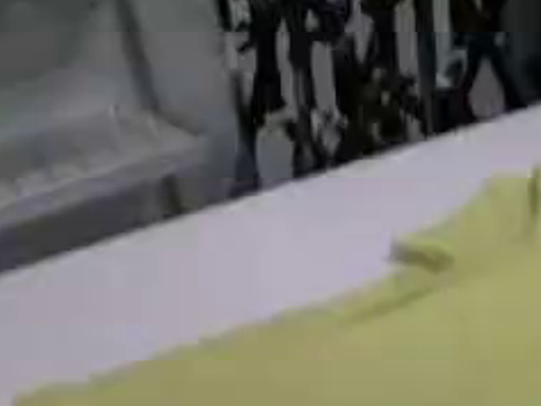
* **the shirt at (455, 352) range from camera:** 44cm
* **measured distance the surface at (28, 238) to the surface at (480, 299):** 112cm
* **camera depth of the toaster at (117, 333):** no toaster in view
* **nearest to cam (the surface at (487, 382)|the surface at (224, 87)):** the surface at (487, 382)
